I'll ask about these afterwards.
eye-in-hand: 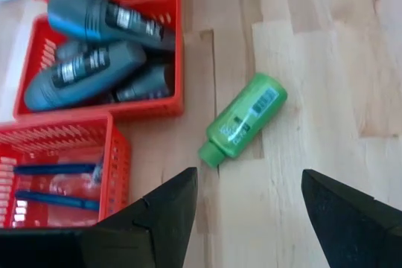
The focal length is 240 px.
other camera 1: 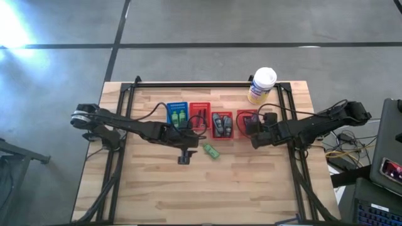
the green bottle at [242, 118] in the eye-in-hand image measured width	3.7 cm.
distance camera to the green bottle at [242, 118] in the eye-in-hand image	21.4 cm.
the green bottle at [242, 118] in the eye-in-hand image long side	9.7 cm.
